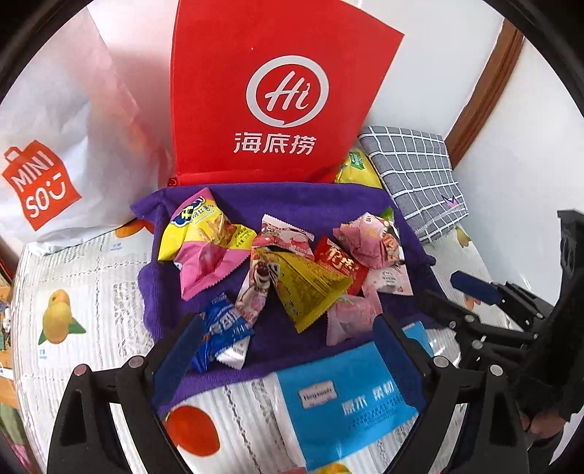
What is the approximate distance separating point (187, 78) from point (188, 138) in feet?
0.221

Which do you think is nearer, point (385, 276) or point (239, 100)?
point (239, 100)

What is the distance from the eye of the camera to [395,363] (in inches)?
3.18

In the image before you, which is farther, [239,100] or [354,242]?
[354,242]

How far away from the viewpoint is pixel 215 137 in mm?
202

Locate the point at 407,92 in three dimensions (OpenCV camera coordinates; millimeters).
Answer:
(252, -340, 331)

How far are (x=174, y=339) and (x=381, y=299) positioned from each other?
24.0 cm

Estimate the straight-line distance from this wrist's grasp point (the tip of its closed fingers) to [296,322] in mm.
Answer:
90

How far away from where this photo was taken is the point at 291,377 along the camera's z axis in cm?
13.9

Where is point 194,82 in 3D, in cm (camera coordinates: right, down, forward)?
(-8.2, -14.9, 14.0)

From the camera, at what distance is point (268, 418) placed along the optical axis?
163 millimetres

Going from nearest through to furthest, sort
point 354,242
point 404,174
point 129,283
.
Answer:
1. point 129,283
2. point 354,242
3. point 404,174

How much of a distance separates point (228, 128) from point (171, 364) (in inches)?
8.37

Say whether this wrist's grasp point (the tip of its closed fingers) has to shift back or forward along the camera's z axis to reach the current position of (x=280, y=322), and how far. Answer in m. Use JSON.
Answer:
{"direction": "forward", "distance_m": 0.083}

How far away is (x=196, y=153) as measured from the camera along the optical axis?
211mm

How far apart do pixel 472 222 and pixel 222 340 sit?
72.5 centimetres

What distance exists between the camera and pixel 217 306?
182mm

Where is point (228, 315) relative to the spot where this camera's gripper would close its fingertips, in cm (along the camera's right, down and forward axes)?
(-4.9, 1.7, 4.5)

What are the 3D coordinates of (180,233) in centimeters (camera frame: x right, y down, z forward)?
(-9.6, -1.8, 18.4)

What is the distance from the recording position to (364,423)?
0.126 meters

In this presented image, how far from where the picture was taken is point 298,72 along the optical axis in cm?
16.0

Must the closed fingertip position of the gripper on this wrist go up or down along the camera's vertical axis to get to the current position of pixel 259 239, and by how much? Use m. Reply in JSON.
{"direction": "up", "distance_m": 0.049}

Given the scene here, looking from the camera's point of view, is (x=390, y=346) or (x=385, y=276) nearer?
(x=390, y=346)

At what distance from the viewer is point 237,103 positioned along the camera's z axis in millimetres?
175

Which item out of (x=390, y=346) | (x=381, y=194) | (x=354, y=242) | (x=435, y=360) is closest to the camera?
(x=435, y=360)

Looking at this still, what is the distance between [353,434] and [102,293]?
0.269 metres

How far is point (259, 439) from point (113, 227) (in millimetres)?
281
